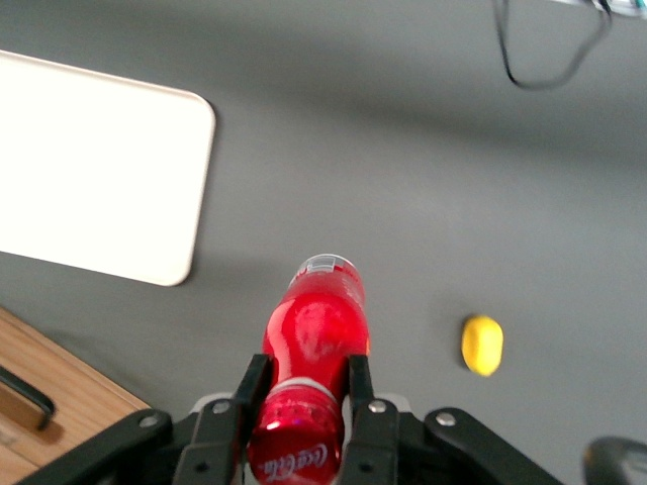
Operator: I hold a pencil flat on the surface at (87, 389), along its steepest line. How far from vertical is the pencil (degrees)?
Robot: 4°
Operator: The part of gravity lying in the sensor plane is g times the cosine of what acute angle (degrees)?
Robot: 83°
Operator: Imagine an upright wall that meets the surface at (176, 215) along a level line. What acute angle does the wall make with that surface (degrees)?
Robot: 90°
